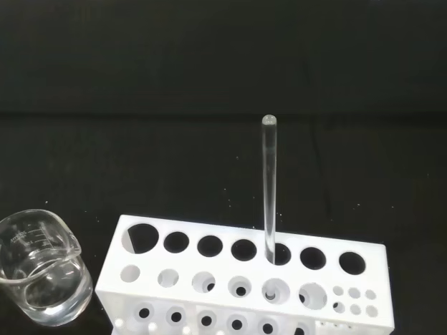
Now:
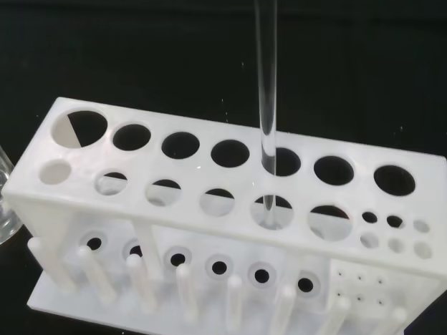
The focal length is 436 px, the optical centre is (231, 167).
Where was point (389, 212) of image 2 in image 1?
[350, 287]
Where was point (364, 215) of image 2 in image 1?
[334, 289]
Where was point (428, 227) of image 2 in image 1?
[375, 295]
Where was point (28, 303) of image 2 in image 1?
out of view
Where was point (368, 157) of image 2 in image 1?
[335, 247]
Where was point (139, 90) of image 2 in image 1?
[160, 184]
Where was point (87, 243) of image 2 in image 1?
[138, 313]
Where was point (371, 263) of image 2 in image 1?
[340, 322]
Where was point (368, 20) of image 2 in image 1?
[329, 114]
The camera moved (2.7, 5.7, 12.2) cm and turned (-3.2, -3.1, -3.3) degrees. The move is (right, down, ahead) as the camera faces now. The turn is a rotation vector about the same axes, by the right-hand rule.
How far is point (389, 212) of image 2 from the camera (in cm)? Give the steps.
Match in image 1: (350, 287)
Lens distortion: small
Without the rotation = (350, 287) rotated by (3.2, 3.1, 3.3) degrees = (367, 270)
Disparity in y = 270 − 212 = 58 px
Pixels from centre = 270 − 167 = 103 px
Depth = (focal length × move down − pixels from centre × move ahead) ÷ disparity = (436 × 5.7 − 103 × 12.2) ÷ 58 = (2485.2 − 1256.6) ÷ 58 = 1228.6 ÷ 58 = 21.2 cm
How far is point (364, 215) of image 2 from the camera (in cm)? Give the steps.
Match in image 1: (334, 289)
Lens distortion: small
Without the rotation = (334, 289) rotated by (3.2, 3.1, 3.3) degrees = (351, 271)
Disparity in y = 271 − 215 = 56 px
Pixels from centre = 271 − 167 = 104 px
Depth = (focal length × move down − pixels from centre × move ahead) ÷ disparity = (436 × 5.7 − 104 × 12.2) ÷ 56 = (2485.2 − 1268.8) ÷ 56 = 1216.4 ÷ 56 = 21.7 cm
